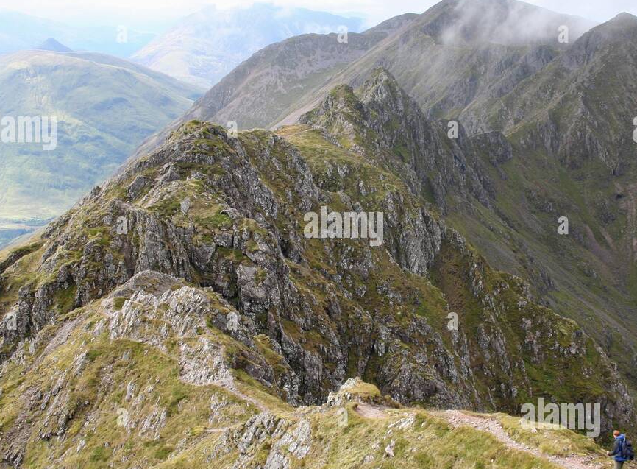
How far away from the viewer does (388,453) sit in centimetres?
3385

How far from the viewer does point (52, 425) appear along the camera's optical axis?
62081 mm

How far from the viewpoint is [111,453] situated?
55.5 metres

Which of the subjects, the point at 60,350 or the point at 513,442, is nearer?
the point at 513,442

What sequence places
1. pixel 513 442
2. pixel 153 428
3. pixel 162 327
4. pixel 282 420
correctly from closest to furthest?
1. pixel 513 442
2. pixel 282 420
3. pixel 153 428
4. pixel 162 327

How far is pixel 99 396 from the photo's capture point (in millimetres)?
62476

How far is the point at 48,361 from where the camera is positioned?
71.3 metres

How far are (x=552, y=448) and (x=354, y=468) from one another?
39.0 feet

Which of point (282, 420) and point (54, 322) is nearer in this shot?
point (282, 420)

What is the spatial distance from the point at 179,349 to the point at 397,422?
34.9 m

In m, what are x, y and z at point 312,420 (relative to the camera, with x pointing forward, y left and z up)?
(40.82, 0.39, -13.77)

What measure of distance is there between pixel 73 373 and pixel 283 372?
80.9 ft

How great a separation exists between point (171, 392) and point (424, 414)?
3158 centimetres

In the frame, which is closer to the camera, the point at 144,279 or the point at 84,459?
the point at 84,459

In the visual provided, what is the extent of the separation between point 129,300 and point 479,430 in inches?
2108

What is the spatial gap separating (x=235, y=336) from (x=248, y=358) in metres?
5.83

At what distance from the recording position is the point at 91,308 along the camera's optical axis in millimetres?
77120

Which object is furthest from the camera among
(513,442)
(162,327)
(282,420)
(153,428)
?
(162,327)

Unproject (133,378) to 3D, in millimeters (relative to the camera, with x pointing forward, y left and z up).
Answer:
(62657, 20479, -16046)

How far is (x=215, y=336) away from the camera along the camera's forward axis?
64.7 metres

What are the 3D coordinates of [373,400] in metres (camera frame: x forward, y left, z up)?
(46.00, -4.57, -13.91)

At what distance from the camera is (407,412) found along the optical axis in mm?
37900

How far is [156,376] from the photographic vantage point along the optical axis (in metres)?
61.3
